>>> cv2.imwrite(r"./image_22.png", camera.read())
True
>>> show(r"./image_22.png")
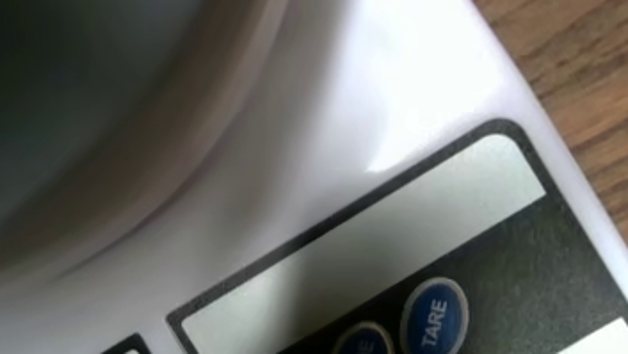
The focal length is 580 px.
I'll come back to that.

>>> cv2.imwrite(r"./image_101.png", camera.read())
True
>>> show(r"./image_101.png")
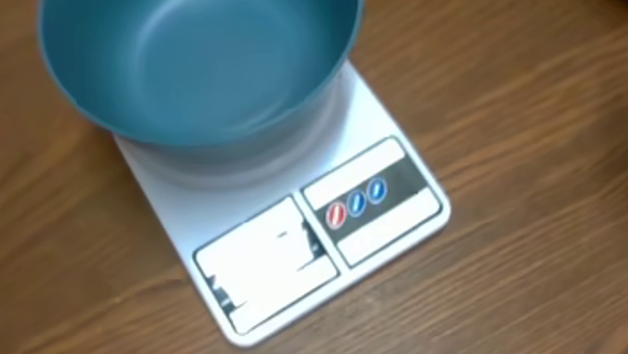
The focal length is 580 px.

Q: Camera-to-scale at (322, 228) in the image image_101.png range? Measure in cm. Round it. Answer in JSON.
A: {"result_cm": 34}
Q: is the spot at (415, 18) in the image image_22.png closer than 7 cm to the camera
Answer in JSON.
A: {"result": false}
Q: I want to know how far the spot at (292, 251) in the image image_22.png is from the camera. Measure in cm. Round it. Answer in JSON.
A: {"result_cm": 10}
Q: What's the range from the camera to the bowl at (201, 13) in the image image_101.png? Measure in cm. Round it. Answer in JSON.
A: {"result_cm": 36}
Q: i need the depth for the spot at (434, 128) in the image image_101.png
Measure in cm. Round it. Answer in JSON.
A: {"result_cm": 38}
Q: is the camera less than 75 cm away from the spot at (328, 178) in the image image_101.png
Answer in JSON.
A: {"result": true}
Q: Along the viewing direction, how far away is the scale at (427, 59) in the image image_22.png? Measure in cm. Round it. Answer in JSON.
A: {"result_cm": 10}
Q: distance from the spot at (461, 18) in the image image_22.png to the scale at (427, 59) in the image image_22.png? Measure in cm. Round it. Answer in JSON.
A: {"result_cm": 1}
